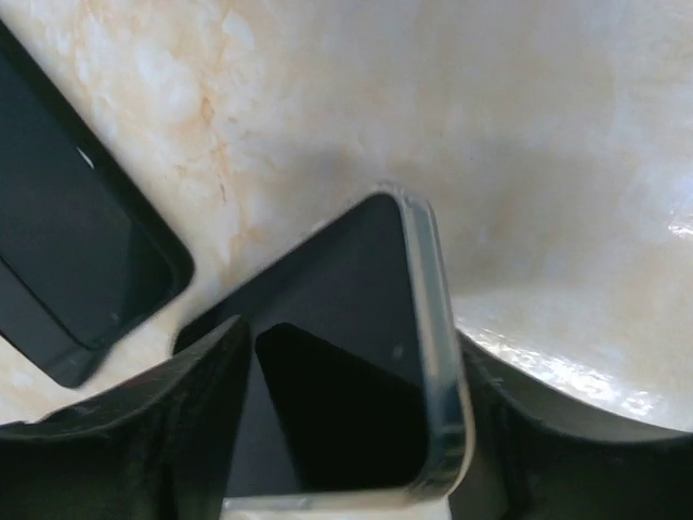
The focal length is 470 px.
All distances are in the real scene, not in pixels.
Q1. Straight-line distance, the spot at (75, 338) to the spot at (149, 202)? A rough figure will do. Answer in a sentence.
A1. The actual distance between the spot at (75, 338) and the spot at (149, 202) is close to 10 centimetres.

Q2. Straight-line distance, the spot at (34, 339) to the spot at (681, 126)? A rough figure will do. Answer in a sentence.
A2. The actual distance between the spot at (34, 339) and the spot at (681, 126) is close to 29 centimetres.

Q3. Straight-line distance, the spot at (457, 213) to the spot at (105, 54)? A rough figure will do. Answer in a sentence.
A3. The actual distance between the spot at (457, 213) and the spot at (105, 54) is close to 14 centimetres.

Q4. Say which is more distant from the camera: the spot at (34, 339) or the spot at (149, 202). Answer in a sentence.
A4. From the camera's viewpoint, the farther of the spot at (34, 339) and the spot at (149, 202) is the spot at (34, 339).

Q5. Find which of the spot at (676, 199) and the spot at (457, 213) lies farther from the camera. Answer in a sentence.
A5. Comparing how far the spot at (676, 199) and the spot at (457, 213) are from the camera, the farther is the spot at (457, 213).

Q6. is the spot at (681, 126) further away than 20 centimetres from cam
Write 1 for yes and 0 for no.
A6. 0

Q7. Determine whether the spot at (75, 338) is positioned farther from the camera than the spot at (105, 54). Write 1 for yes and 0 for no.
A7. 1

